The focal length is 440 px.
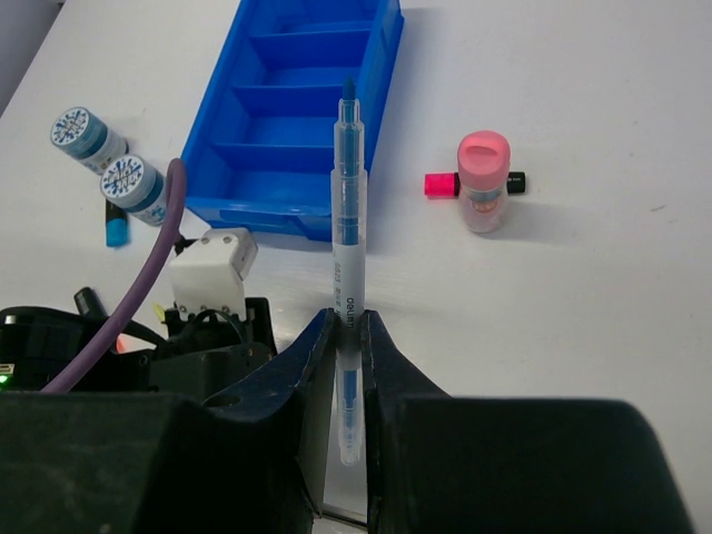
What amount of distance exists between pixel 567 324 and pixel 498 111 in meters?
0.25

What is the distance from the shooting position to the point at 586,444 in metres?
0.03

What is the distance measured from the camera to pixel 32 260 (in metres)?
0.60

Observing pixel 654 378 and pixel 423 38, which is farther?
pixel 423 38

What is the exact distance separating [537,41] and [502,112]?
11.0 cm

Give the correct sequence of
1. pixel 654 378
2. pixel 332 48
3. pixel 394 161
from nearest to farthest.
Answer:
1. pixel 654 378
2. pixel 394 161
3. pixel 332 48

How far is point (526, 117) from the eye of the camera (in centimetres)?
49.0

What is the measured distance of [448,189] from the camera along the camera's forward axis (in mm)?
467

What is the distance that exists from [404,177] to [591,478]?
1.594ft

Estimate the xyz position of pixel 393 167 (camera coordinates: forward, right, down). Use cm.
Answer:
(50.9, 3.2, -11.2)

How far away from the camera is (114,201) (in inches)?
20.23

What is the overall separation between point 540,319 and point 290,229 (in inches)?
10.82

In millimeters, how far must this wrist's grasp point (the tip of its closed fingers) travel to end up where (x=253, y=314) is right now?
226

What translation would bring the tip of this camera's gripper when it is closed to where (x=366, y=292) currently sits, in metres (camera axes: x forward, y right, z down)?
(0.314, 0.007, 0.011)

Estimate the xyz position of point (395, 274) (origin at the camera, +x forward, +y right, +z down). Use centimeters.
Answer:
(46.3, 3.1, 1.1)

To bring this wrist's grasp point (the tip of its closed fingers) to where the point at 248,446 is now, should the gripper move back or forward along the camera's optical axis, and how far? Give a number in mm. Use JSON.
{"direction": "back", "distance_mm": 105}

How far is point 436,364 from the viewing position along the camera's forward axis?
420 mm

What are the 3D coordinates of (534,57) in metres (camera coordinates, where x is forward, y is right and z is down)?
(0.515, 0.201, -0.246)

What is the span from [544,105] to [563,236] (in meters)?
0.16

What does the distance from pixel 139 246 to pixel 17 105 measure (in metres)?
0.42

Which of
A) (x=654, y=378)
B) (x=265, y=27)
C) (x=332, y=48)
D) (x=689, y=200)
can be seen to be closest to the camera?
(x=654, y=378)

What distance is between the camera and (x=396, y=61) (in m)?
0.56

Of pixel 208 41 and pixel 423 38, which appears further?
pixel 208 41

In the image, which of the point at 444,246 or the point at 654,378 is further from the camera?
the point at 444,246

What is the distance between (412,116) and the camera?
0.53 metres

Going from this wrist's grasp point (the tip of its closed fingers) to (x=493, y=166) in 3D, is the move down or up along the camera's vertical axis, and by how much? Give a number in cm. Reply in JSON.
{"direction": "up", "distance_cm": 9.6}

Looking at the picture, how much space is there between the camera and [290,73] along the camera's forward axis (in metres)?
0.59
